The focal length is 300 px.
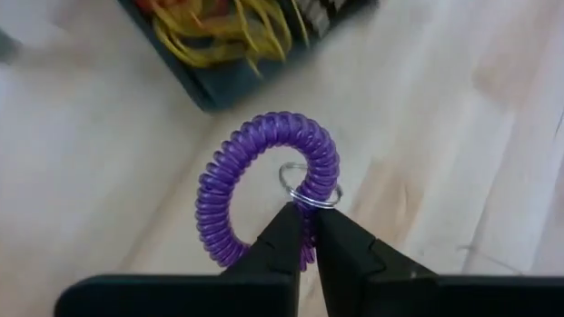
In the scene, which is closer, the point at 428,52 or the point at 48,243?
the point at 48,243

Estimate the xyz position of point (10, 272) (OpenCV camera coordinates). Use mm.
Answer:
(-141, 59, 151)

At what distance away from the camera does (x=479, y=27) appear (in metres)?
0.231

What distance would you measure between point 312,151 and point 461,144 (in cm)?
16.4

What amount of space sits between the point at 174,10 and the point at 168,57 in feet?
0.100

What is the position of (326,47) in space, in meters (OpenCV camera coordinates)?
(0.031, -0.077, 0.205)

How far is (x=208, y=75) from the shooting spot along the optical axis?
181mm

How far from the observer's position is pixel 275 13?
19.2cm

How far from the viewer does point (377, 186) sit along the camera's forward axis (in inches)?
7.59

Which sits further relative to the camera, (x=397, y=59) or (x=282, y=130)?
(x=397, y=59)

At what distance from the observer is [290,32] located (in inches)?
7.63

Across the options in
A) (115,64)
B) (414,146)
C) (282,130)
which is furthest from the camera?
(414,146)

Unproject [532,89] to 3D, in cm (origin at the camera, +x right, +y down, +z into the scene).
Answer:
(19.7, -5.4, 22.9)

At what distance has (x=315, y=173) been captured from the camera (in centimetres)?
9.9

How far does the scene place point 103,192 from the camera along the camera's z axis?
0.541 ft

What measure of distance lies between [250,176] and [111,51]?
0.116m

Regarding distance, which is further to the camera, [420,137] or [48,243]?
[420,137]

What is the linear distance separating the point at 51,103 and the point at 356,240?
0.188 m

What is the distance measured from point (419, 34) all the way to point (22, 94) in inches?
10.40

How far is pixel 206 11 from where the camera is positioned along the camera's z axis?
184mm

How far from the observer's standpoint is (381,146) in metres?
0.198

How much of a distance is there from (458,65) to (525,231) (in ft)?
0.420

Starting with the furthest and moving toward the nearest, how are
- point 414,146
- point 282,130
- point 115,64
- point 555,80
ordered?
point 555,80 → point 414,146 → point 115,64 → point 282,130
